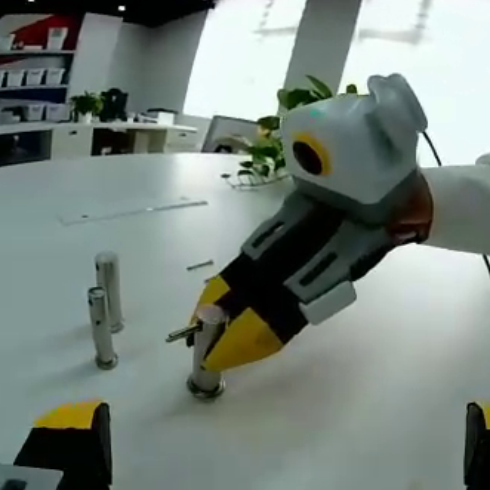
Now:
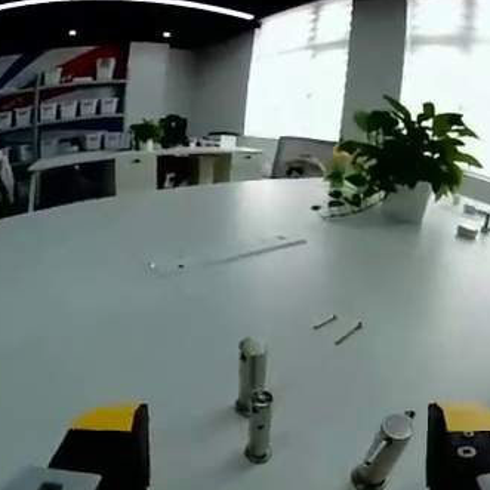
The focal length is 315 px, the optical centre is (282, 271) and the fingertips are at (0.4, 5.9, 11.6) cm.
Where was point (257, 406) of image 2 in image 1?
[91, 304]
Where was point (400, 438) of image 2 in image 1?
[211, 327]
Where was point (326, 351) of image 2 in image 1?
[195, 287]
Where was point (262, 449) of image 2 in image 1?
[108, 355]
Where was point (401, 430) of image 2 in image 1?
[211, 315]
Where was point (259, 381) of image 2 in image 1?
[110, 289]
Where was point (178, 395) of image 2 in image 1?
[56, 318]
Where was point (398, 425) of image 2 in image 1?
[209, 312]
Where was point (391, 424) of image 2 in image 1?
[206, 316]
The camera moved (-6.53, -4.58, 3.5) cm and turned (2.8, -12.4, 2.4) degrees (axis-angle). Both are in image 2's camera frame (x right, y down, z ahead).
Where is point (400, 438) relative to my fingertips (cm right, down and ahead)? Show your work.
In image 1: (211, 327)
Lens distortion: too large to triangulate
Depth ≈ 14.4 cm
Right of the camera ≈ 6.3 cm
Down from the camera ≈ 9.0 cm
Offset = (right, down, depth) - fingertips = (6.3, 9.0, 14.4) - (0.4, 5.9, 11.6) = (5.9, 3.1, 2.8) cm
Would the fingertips close on that exact spot? no
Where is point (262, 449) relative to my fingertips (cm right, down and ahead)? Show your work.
In image 1: (108, 355)
Lens distortion: too large to triangulate
Depth ≈ 18.6 cm
Right of the camera ≈ -1.4 cm
Down from the camera ≈ 11.9 cm
Offset = (right, down, depth) - fingertips = (-1.4, 11.9, 18.6) - (0.4, 5.9, 11.6) = (-1.8, 6.0, 7.0) cm
Would the fingertips close on that exact spot? no
